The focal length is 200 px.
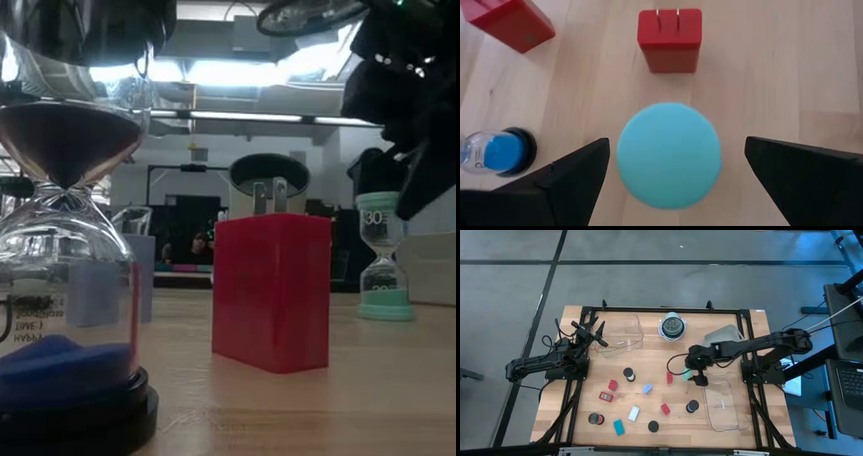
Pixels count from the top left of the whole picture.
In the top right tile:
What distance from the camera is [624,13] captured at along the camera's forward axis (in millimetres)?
212

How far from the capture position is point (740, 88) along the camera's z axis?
18.3 centimetres

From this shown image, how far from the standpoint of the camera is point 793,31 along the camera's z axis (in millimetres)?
189

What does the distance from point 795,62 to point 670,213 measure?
172mm

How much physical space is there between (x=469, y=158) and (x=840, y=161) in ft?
0.710

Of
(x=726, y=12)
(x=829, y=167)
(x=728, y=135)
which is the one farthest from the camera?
(x=726, y=12)

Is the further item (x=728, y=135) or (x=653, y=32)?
(x=728, y=135)

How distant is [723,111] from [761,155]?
0.091m

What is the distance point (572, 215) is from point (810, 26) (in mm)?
237

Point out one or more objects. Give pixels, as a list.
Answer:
- teal sand timer (669, 154)

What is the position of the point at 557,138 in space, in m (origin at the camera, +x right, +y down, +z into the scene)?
(-0.098, 0.024, 0.191)

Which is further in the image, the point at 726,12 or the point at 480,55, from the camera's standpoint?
the point at 480,55

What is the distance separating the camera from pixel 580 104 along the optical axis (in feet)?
0.643

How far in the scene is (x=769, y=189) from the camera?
89mm

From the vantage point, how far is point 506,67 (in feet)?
0.702

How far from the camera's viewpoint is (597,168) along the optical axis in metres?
0.091

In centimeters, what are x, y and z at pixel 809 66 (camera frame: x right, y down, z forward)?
(13.3, -4.2, 18.1)

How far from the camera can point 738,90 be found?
183 millimetres
